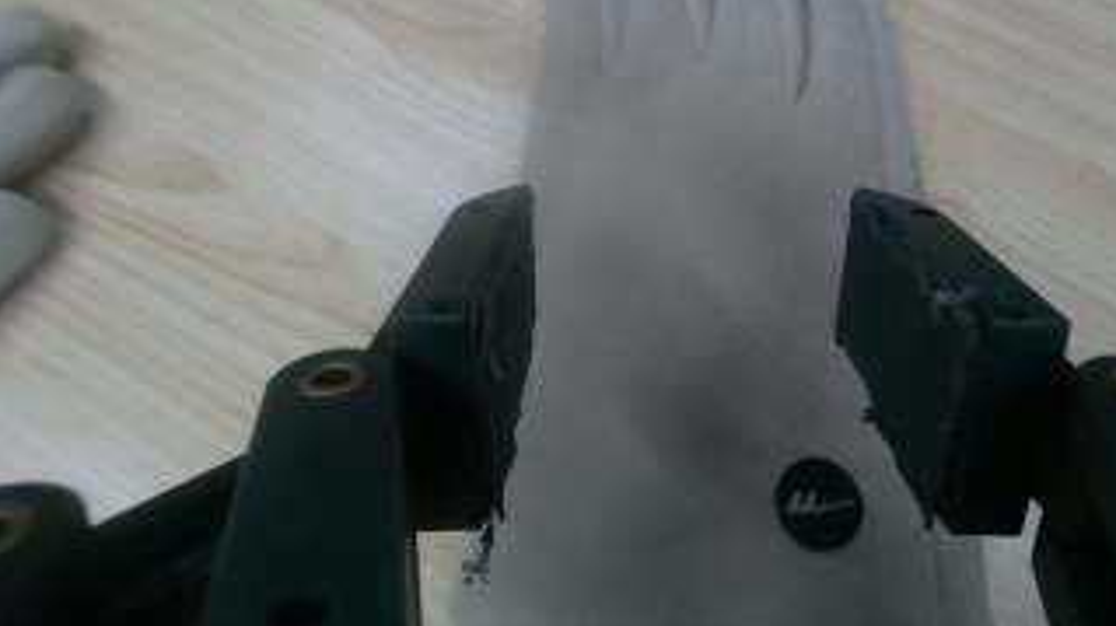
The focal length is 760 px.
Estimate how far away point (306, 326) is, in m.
0.153
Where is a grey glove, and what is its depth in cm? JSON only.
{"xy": [722, 113], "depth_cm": 16.5}
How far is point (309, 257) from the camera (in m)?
0.160
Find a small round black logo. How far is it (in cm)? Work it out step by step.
Pixel: (820, 498)
Opposite edges: (820, 459), (820, 550)
Span in the image = 550 - 459 = 91 px
Real span ~ 1.4 cm
Depth = focal length * real span / span in the image = 760 * 1.4 / 91 = 11.7 cm
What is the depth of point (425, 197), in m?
0.167
